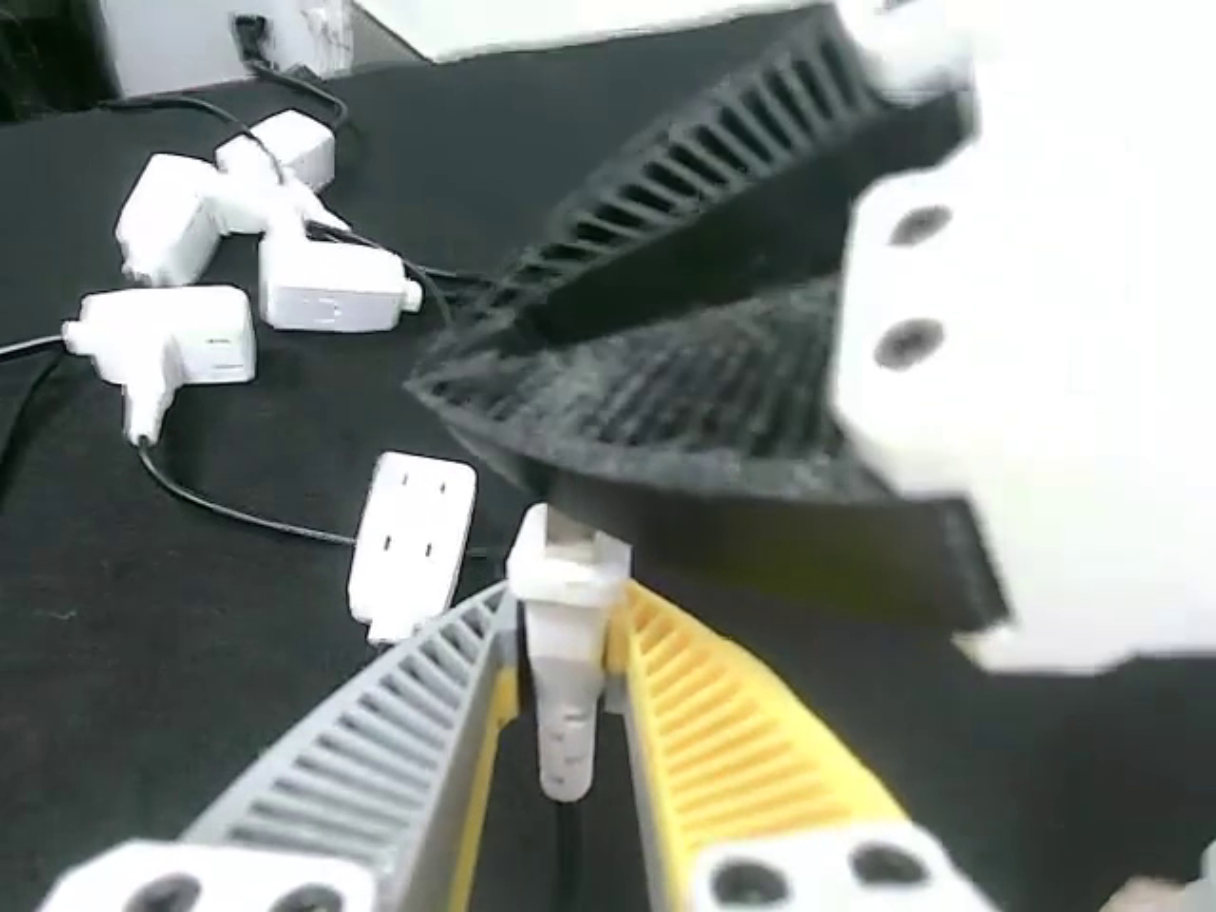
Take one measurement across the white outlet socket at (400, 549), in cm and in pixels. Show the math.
Real size ≈ 3.3 cm
Opposite edges: (357, 540), (461, 562)
Size in pixels = √((461 - 357)² + (562 - 540)²) = 106 px
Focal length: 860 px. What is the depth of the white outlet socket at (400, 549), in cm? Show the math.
Distance = focal length × real size / size in pixels = 860 × 3.3 / 106 = 26.8 cm
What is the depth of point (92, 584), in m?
0.27
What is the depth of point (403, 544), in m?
0.27
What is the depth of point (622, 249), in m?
0.10
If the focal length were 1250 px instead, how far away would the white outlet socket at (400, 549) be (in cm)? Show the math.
Distance = focal length × real size / size in pixels = 1250 × 3.3 / 106 = 38.9 cm
